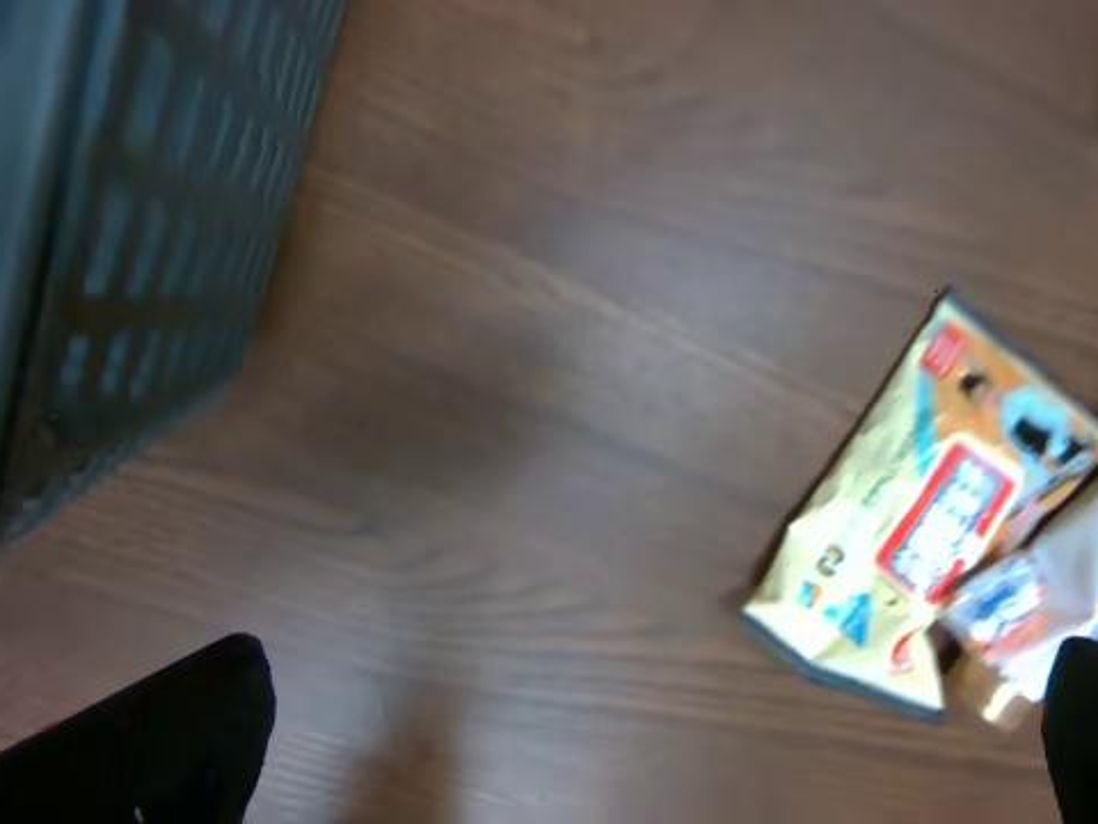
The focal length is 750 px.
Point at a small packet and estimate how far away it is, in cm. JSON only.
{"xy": [1044, 596], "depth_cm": 40.3}
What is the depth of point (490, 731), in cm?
42.4
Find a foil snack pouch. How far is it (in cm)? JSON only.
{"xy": [973, 447], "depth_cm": 42.0}
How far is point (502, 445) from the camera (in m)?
0.406
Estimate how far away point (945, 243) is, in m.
0.438
